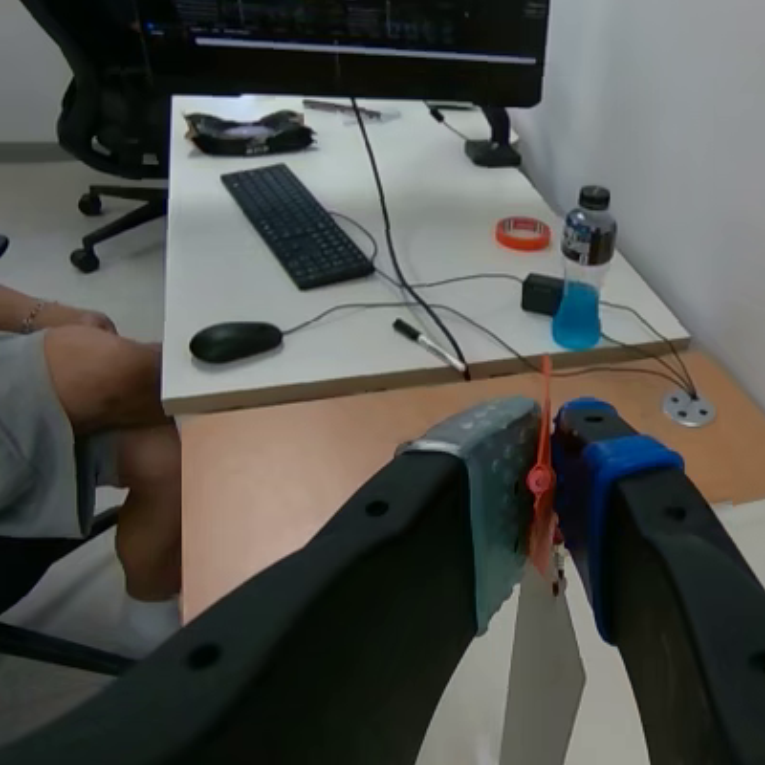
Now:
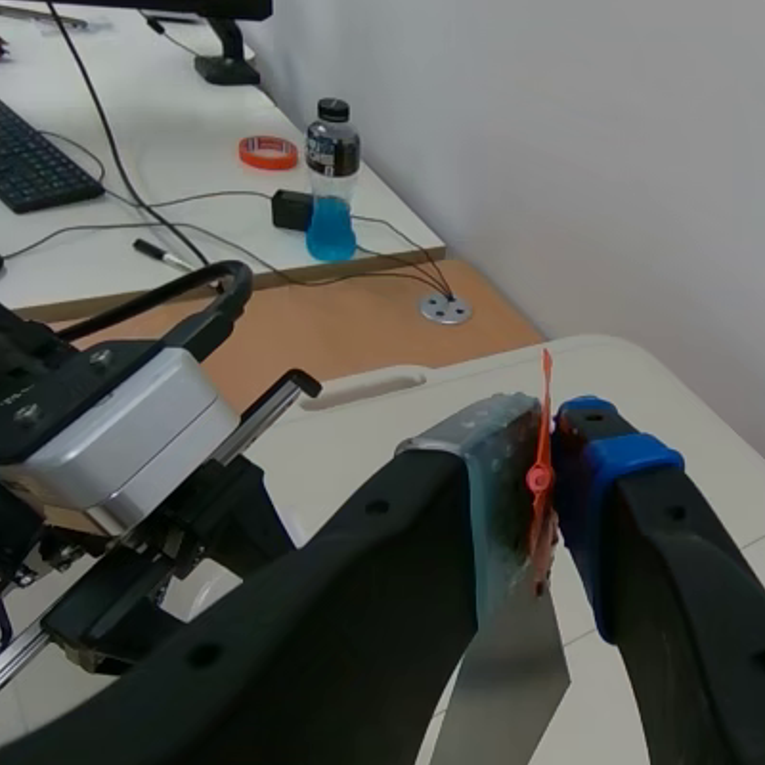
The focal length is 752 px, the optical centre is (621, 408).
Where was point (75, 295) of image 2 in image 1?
[338, 373]
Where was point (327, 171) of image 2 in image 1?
[582, 259]
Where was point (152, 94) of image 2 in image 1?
[425, 176]
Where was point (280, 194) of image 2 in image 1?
[531, 278]
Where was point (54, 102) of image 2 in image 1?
[344, 185]
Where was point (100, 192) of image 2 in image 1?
[371, 271]
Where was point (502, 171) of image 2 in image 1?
[764, 264]
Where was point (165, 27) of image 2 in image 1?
[444, 115]
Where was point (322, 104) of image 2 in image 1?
[584, 191]
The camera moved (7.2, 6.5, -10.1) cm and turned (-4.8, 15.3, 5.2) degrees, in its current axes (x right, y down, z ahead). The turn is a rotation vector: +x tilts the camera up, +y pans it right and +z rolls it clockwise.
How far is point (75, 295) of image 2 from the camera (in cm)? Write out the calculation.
Match in image 1: (338, 373)
Lens distortion: too large to triangulate
Estimated depth ~ 88.8 cm
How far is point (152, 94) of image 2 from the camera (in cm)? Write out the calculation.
Match in image 1: (425, 176)
Lens distortion: too large to triangulate
Estimated depth ~ 130.7 cm
